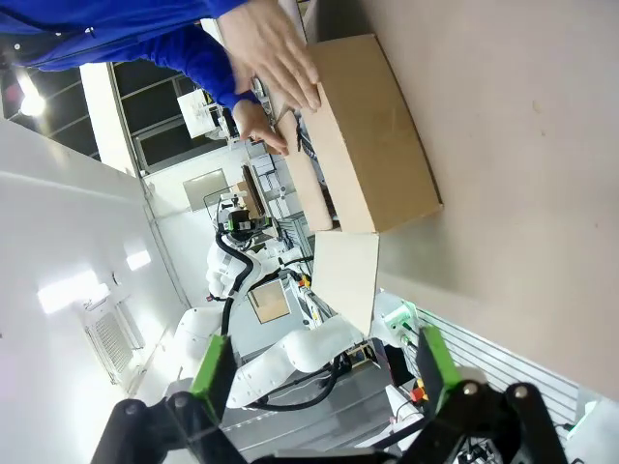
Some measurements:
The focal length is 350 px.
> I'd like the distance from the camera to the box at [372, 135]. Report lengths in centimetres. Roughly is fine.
roughly 40 cm
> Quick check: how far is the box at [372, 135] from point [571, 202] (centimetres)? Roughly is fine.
roughly 24 cm
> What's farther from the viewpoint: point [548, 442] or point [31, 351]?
point [31, 351]
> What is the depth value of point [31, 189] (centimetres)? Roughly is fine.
roughly 214 cm
